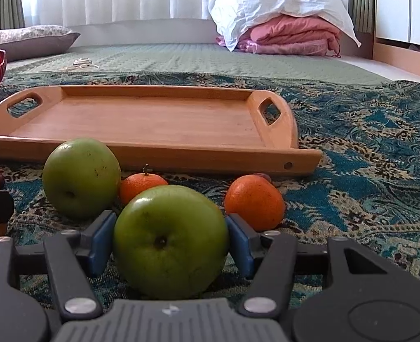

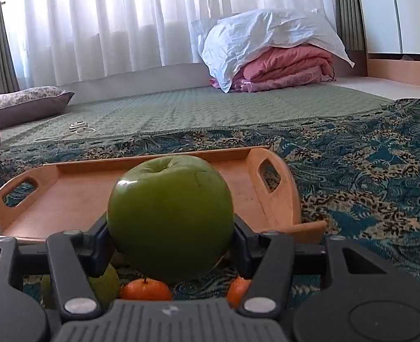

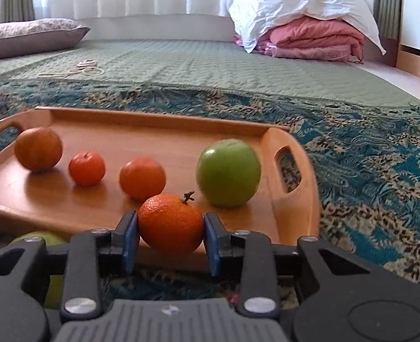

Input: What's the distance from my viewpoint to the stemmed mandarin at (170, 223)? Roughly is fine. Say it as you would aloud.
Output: thirteen centimetres
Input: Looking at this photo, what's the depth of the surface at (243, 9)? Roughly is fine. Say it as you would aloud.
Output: one hundred thirty-two centimetres
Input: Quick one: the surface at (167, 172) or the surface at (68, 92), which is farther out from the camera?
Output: the surface at (68, 92)
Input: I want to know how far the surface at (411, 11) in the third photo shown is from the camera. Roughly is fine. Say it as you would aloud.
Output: one hundred twenty-one centimetres
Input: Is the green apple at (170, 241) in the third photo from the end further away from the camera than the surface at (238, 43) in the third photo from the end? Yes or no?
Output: no
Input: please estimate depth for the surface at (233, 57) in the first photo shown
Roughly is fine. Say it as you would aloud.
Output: one hundred twenty centimetres
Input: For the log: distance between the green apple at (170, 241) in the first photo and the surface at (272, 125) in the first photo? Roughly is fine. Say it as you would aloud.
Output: twenty-six centimetres
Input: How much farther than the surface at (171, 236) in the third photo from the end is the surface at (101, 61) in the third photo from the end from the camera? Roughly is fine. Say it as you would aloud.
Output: ninety centimetres
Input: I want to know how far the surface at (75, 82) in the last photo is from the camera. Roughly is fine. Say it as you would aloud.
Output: sixty-six centimetres
